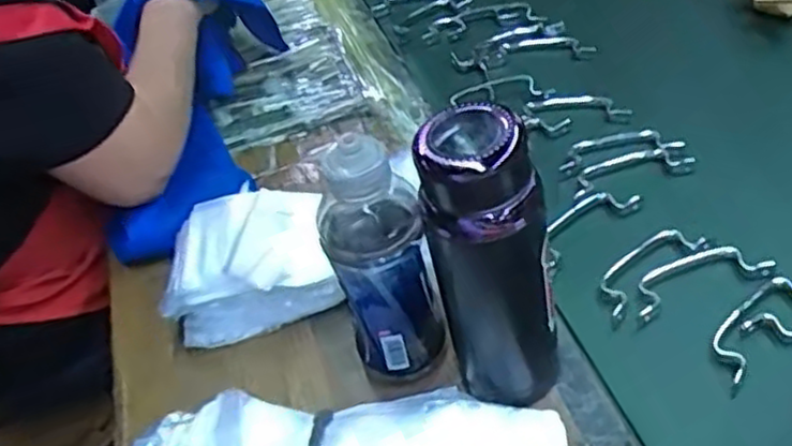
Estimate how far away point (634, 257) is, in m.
0.642
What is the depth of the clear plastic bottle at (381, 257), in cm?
52.7
